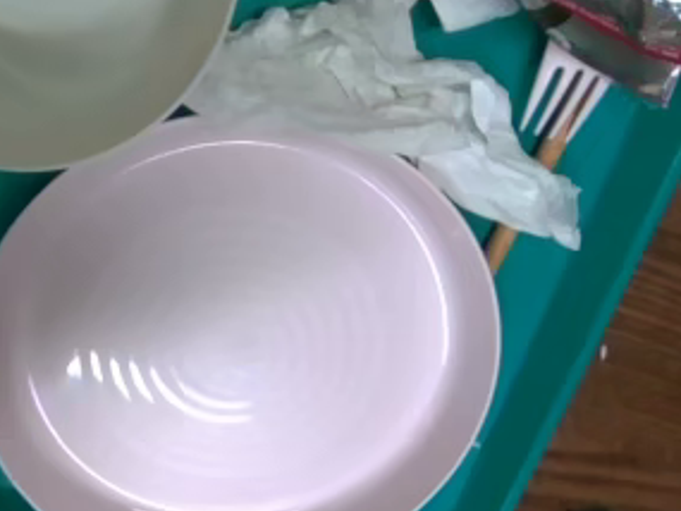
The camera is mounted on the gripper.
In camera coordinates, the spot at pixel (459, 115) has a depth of 25.5 centimeters.
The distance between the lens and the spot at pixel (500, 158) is 26.9 centimeters.
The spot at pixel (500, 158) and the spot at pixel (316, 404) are 11.3 centimeters apart.
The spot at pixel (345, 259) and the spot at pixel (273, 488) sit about 10.1 centimeters from each other.
